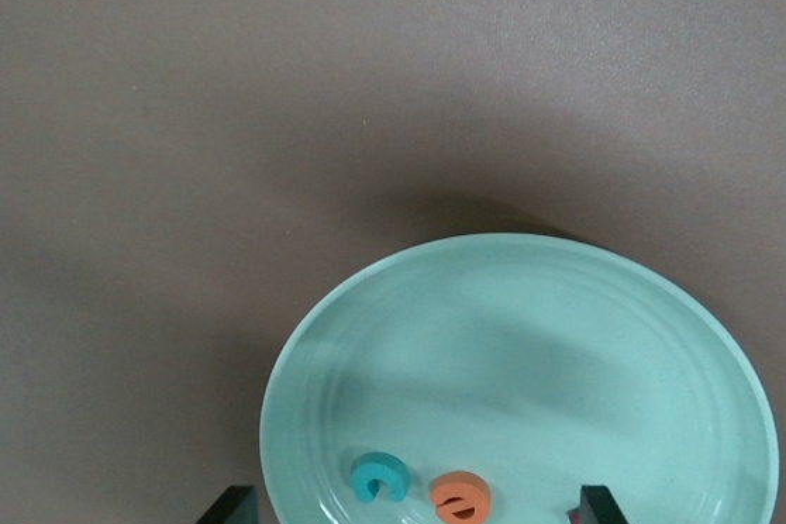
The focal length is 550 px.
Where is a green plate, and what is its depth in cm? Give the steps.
Position in the image: (533, 362)
Endpoints: (261, 428), (774, 428)
Size in the image = 774 - 261 = 513 px
Actual size ≈ 19.0 cm
Distance from the camera = focal length * actual size / size in the image = 550 * 19.0 / 513 = 20.4 cm
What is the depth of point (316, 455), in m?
0.235
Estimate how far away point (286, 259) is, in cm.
22.1
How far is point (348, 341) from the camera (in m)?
0.218
